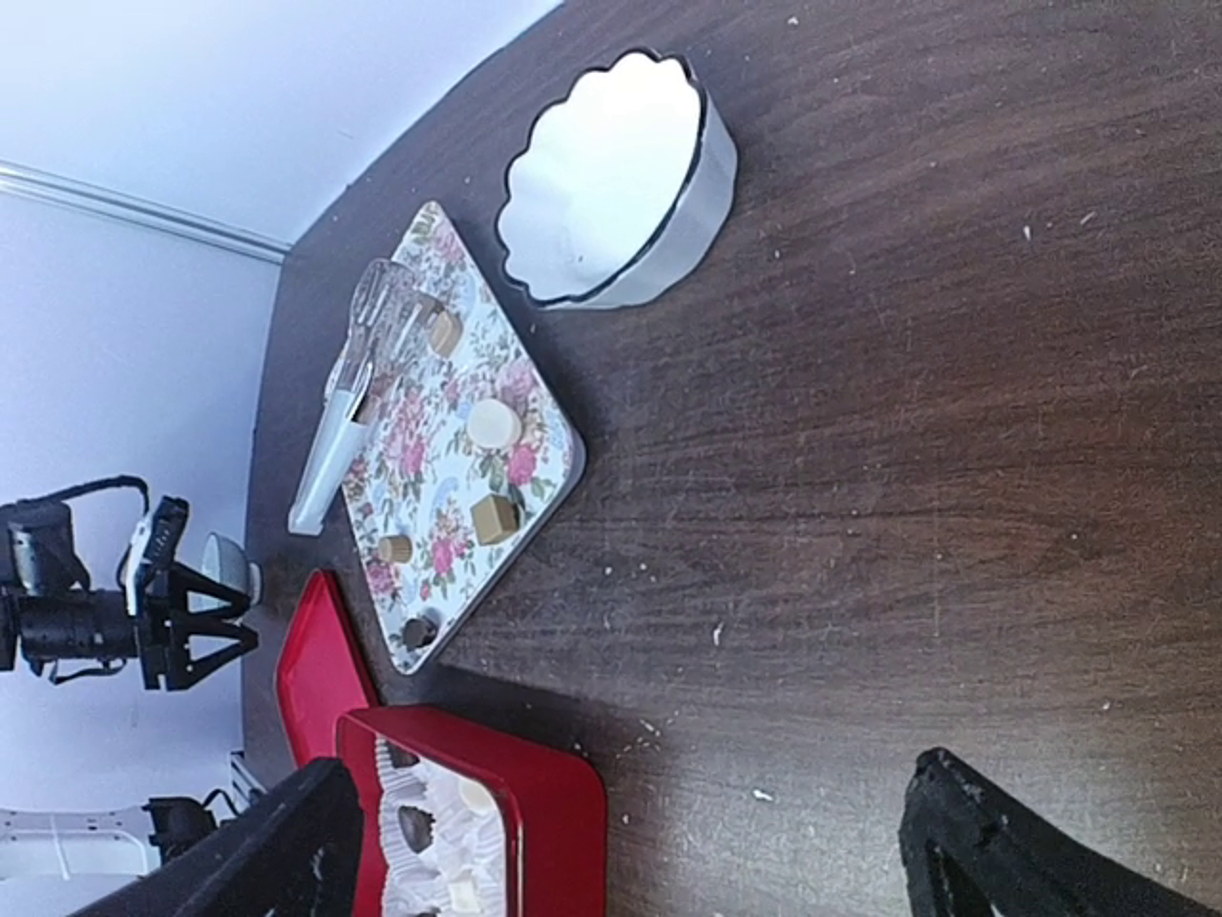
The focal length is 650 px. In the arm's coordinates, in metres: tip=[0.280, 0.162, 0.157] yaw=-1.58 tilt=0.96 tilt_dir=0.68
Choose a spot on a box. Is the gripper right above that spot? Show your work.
Box: at (556, 824)
Spot straight below the gripper: (921, 693)
Error right in the image ≈ -0.150 m
Error up in the image ≈ -0.060 m
Image right, in the arm's axes = (cos(yaw), sin(yaw)) = (cos(-1.58), sin(-1.58)) = (-0.009, -1.000)
Image up, in the arm's axes = (-sin(yaw), cos(yaw)) = (1.000, -0.009)
Move = error right × image right + error up × image up = -0.150 × (-0.009, -1.000) + (-0.060) × (1.000, -0.009) = (-0.059, 0.151) m
Target = tip + move = (0.280, 0.162) + (-0.059, 0.151) = (0.221, 0.313) m
Length of the move = √((-0.059)² + 0.151²) = 0.162 m
Lined up (within 0.02 m)? 0.162 ≥ 0.02, so no
